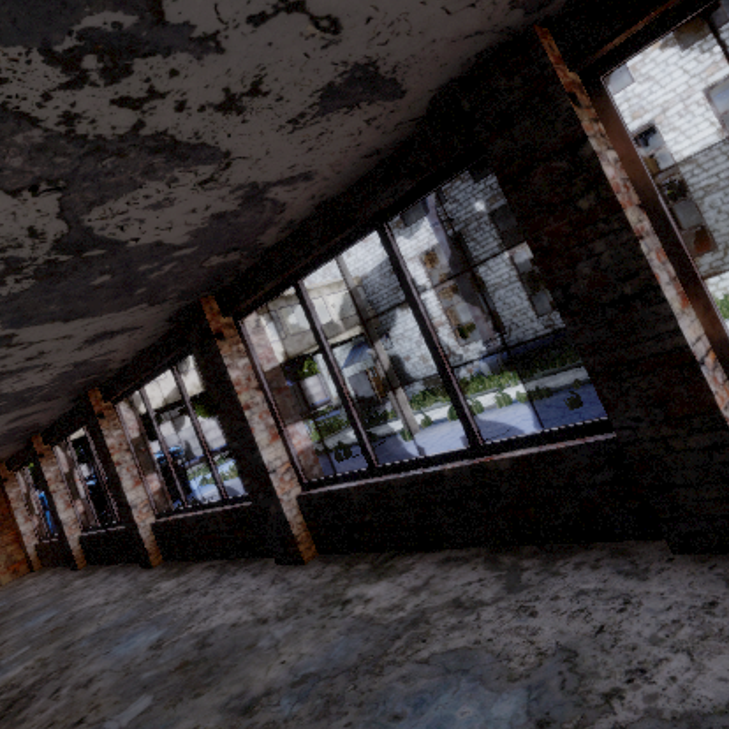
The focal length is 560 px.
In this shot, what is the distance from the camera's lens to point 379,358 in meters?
20.0

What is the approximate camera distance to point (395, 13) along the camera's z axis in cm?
246

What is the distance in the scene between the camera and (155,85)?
2.24 m

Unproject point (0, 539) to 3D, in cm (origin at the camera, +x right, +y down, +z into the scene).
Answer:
(-1049, 495, 1623)

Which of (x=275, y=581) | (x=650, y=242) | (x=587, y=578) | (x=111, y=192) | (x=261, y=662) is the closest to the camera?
(x=111, y=192)

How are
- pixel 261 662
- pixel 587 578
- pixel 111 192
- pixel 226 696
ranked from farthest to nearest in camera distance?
pixel 261 662, pixel 226 696, pixel 587 578, pixel 111 192

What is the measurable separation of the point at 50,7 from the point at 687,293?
3442 millimetres

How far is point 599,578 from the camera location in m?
3.69

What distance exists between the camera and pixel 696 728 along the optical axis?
2.38 meters

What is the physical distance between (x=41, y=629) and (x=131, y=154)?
8.61 meters

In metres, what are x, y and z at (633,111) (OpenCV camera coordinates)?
(9.71, -9.28, 20.20)

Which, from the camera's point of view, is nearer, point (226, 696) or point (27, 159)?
point (27, 159)

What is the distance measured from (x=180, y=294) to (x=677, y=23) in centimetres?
478

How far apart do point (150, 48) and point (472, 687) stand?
134 inches

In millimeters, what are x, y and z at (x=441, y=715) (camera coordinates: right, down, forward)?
(374, 1751, 3051)

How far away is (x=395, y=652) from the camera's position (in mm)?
3830

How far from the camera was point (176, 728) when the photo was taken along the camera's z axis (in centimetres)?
404

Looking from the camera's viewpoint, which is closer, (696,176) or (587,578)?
(587,578)

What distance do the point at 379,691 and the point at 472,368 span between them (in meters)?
25.4

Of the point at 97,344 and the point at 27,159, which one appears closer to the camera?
the point at 27,159

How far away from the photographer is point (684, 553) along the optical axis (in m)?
3.56

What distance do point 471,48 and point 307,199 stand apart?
1.85 m

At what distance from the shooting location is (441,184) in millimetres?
4224
